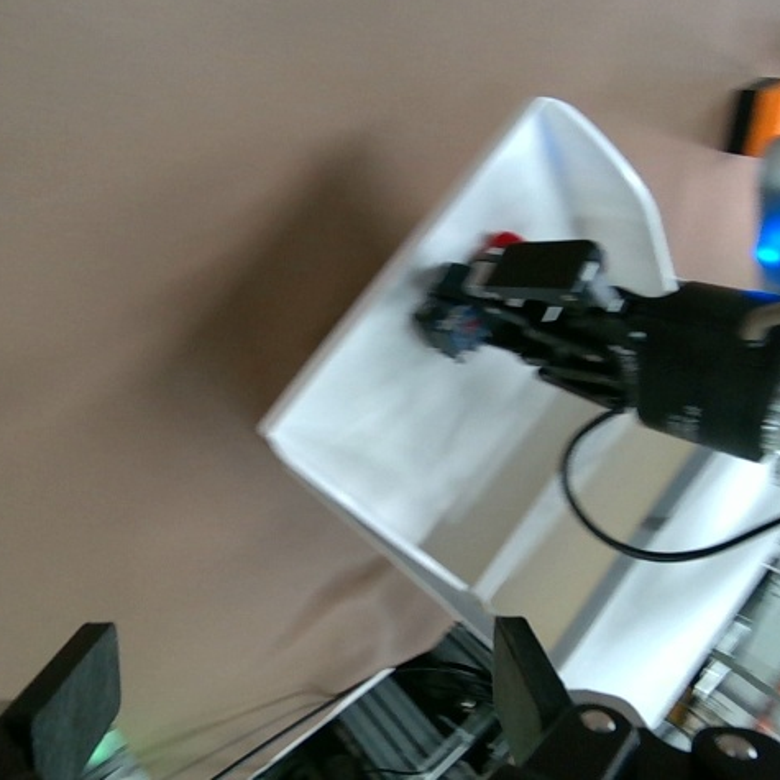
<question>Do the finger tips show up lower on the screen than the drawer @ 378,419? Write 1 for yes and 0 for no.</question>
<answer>1</answer>
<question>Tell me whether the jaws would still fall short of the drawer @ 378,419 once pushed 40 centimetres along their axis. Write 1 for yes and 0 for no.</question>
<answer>0</answer>
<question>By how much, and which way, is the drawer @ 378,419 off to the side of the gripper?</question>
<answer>2.9 centimetres to the right</answer>
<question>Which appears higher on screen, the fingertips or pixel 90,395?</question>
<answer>pixel 90,395</answer>
